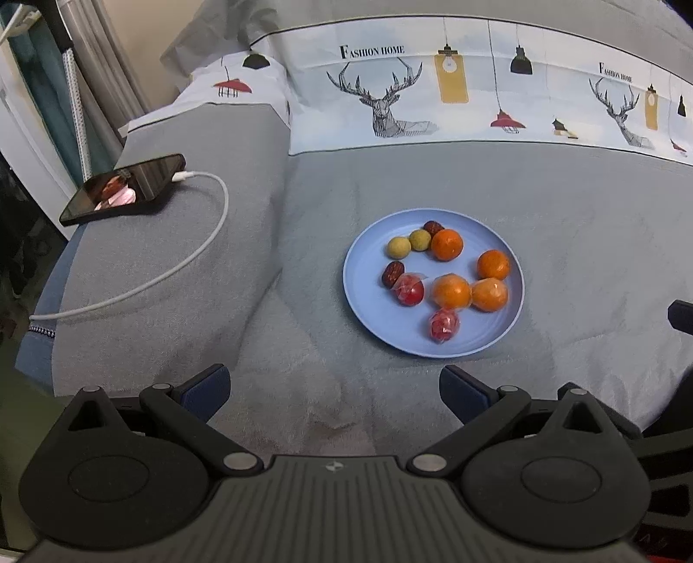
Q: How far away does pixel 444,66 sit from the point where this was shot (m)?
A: Pixel 444,66 has a depth from the camera of 0.508 m.
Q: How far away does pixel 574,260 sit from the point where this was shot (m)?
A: Pixel 574,260 has a depth from the camera of 0.333 m.
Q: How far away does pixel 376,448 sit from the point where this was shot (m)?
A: Pixel 376,448 has a depth from the camera of 0.261 m.
